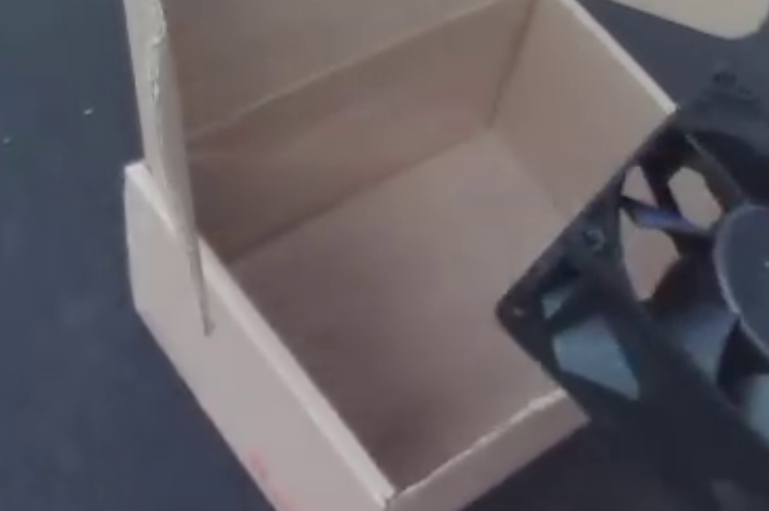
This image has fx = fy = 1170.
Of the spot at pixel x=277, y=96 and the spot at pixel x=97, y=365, the spot at pixel x=277, y=96 is higher.
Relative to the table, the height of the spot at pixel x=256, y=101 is 0.09 m.
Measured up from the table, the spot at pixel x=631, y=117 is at 0.08 m.
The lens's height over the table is 0.37 m.
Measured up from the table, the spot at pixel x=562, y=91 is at 0.06 m.
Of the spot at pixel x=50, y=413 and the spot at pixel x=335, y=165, the spot at pixel x=50, y=413 is lower.
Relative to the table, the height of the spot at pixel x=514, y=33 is 0.08 m.
